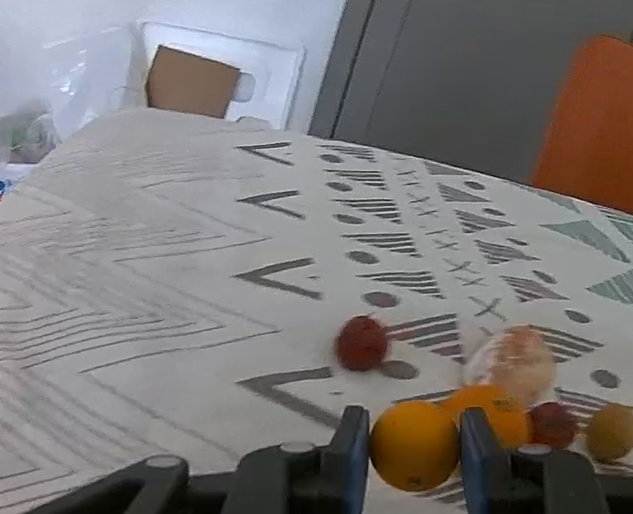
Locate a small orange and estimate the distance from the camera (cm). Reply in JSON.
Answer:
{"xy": [415, 443], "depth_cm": 13.1}

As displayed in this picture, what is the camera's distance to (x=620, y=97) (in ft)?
2.428

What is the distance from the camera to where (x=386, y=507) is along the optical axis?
20.9cm

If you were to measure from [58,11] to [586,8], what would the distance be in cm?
150.0

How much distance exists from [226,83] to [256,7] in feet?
0.719

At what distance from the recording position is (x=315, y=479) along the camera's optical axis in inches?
3.96

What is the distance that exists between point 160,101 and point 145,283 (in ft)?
4.706

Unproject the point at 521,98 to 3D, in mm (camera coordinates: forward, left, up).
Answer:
(1690, -588, 472)

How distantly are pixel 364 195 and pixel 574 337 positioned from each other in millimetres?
178

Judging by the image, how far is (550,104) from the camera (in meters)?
1.697

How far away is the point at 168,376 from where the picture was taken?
0.787ft

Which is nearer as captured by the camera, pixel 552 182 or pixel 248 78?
pixel 552 182

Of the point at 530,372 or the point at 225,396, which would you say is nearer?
the point at 225,396

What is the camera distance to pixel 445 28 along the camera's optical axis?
1587 mm

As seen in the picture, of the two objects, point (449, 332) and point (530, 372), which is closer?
point (530, 372)

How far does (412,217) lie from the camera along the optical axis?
42.3cm

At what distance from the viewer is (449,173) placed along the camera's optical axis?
51.7cm

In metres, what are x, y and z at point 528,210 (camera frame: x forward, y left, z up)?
(0.487, -0.174, 0.040)
